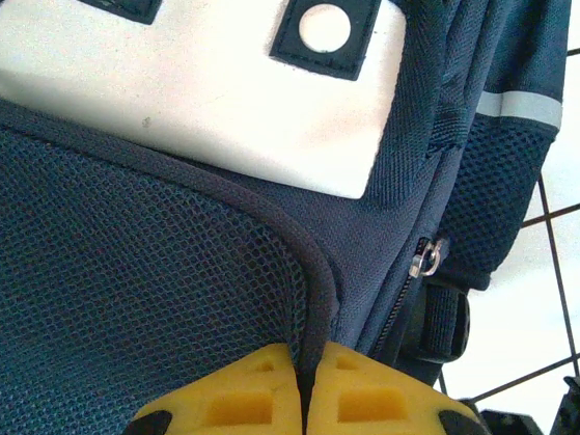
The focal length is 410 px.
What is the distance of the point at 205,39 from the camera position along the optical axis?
126 millimetres

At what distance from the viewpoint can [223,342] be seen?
111mm

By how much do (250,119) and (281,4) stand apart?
39mm

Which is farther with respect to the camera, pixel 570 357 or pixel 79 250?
pixel 570 357

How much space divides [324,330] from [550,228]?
0.247 metres

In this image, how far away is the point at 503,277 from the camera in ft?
0.861

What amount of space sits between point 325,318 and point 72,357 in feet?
0.255

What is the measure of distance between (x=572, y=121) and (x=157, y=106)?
0.270 m

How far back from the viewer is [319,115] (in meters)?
0.129

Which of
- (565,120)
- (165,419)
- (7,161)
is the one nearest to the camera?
(165,419)

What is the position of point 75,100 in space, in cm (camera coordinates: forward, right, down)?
(12.3, -6.5, -3.5)

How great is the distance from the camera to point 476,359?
10.27 inches

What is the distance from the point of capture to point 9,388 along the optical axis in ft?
0.384

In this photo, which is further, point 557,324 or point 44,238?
point 557,324

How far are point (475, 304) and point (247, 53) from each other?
21.3 centimetres

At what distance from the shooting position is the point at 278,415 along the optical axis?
0.207 feet

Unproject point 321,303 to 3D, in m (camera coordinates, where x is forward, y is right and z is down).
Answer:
(0.087, 0.007, 0.018)

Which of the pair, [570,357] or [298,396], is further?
[570,357]

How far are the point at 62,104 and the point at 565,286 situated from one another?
0.306 m

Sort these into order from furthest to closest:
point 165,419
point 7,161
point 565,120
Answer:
1. point 565,120
2. point 7,161
3. point 165,419

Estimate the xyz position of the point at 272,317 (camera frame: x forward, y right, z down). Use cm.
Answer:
(10.7, -0.5, 2.6)

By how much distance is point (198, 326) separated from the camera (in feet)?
0.366

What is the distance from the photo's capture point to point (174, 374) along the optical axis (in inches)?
4.44
